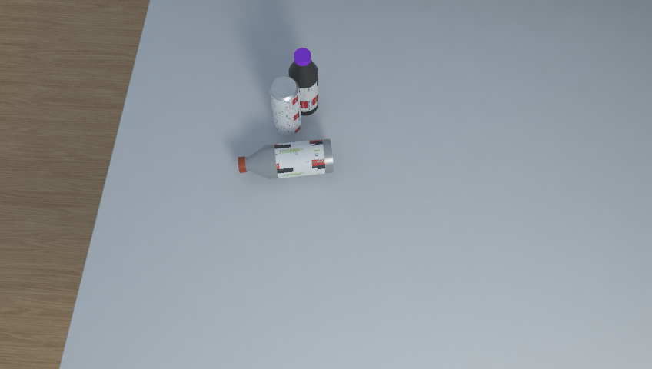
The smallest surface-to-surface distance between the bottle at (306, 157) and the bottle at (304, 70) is 8 cm.
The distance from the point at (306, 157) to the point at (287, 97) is 11 cm.
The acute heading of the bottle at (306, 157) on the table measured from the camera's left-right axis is 7°.
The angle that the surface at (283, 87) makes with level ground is 0°.
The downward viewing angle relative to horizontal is 66°.
